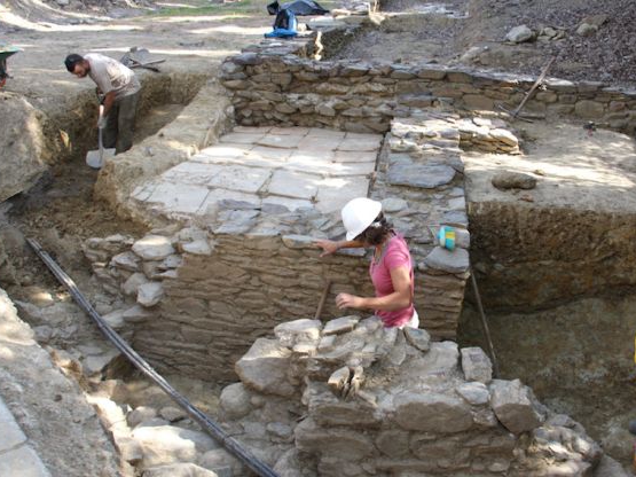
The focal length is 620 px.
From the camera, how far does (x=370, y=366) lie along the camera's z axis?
11.1 ft

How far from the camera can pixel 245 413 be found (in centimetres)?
396

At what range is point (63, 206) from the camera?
647 centimetres

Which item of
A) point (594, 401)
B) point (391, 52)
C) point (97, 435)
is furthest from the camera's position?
point (391, 52)

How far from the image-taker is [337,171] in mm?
6424

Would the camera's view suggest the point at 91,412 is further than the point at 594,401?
No

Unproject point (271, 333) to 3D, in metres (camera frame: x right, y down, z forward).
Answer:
(-0.37, 0.75, 4.92)

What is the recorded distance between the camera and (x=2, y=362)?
314 centimetres

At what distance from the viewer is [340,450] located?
3.34 meters

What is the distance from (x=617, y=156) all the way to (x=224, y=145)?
4.39 meters

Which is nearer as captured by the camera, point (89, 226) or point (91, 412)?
point (91, 412)

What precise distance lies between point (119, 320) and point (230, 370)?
0.99 meters

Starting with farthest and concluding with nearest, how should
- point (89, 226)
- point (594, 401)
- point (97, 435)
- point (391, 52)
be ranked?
point (391, 52), point (89, 226), point (594, 401), point (97, 435)

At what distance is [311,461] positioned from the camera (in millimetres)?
3463

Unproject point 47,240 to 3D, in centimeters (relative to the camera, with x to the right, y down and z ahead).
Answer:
(-254, 2, 600)

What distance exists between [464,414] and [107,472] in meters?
1.70

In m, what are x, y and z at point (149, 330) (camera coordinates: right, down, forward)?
(-1.39, 0.77, 5.24)

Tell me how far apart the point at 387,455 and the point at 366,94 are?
5248 mm

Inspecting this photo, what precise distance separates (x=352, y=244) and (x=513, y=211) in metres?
1.83

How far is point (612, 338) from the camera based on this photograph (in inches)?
209

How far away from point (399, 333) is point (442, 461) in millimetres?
752

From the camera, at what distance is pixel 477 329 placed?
5.47 metres

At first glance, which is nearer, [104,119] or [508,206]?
[508,206]
